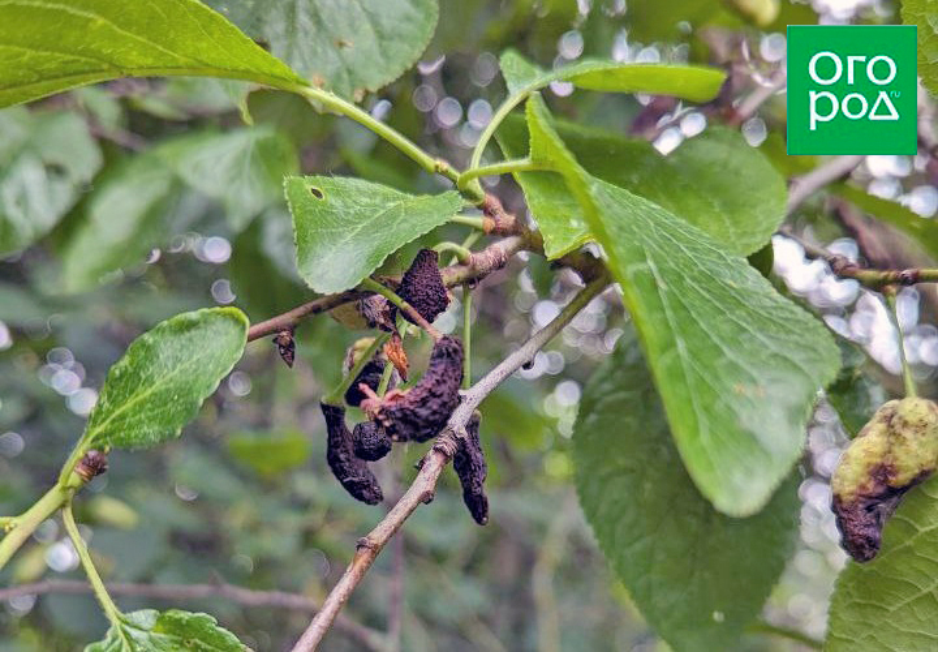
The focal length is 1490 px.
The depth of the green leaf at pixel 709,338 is 0.221 m.
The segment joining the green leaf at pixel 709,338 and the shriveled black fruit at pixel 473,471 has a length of 0.050 m.
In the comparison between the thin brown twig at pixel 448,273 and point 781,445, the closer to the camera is point 781,445.
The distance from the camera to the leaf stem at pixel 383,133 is 0.278 m.
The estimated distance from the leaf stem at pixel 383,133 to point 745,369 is 0.091 m.
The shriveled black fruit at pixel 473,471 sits 0.249 m from the camera.
